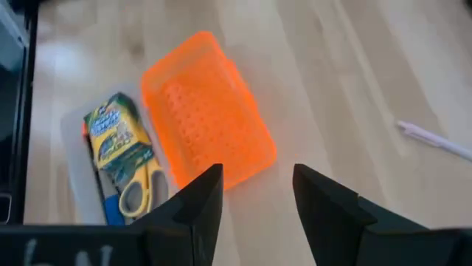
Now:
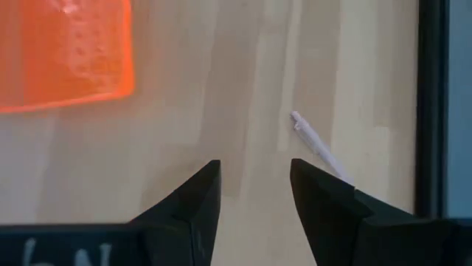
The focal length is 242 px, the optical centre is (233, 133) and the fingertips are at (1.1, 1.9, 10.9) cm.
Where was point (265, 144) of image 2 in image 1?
[388, 156]
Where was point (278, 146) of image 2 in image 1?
[399, 153]
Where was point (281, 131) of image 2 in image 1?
[396, 141]
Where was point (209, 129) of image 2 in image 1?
[338, 163]
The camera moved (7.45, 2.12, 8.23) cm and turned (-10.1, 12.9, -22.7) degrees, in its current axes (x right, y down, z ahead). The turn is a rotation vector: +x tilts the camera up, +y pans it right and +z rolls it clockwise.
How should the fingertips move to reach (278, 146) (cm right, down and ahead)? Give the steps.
In image 1: (399, 153)
Lens distortion: small, but the point shifts too little to triangulate reliably
Depth by eye ≈ 25.3 cm
Right of the camera = (x - centre x) · depth / focal length = (278 - 233) · 25.3 / 242 = 4.7 cm
Down from the camera = (y - centre y) · depth / focal length = (146 - 133) · 25.3 / 242 = 1.4 cm
Offset = (right, down, depth) - fingertips = (4.7, 1.4, 25.3) - (1.1, 1.9, 10.9) = (3.6, -0.5, 14.4) cm
If I closed now, would that point be between the fingertips? no
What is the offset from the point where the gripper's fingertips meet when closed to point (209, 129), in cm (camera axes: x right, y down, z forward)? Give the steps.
In image 1: (338, 163)
Lens distortion: small
With the camera's turn undone = (338, 163) rotated by (10.1, -12.9, 22.7) degrees = (268, 146)
Shift in x = 268 - 209 = 59 px
Pixels from centre = 268 - 233 = 35 px
Depth = (focal length · move right - pixels from centre · move ahead) / shift = (242 · 7.45 - 35 · 8.23) / 59 = (1802.9 - 288.05) / 59 = 1514.85 / 59 = 25.7 cm
Right of the camera = (x - centre x) · depth / focal length = (209 - 233) · 25.7 / 242 = -2.5 cm
Down from the camera = (y - centre y) · depth / focal length = (129 - 133) · 25.7 / 242 = -0.4 cm
Offset = (right, down, depth) - fingertips = (-2.5, -0.4, 25.7) - (1.1, 1.9, 10.9) = (-3.6, -2.3, 14.8) cm
If I closed now, would that point be between the fingertips? no
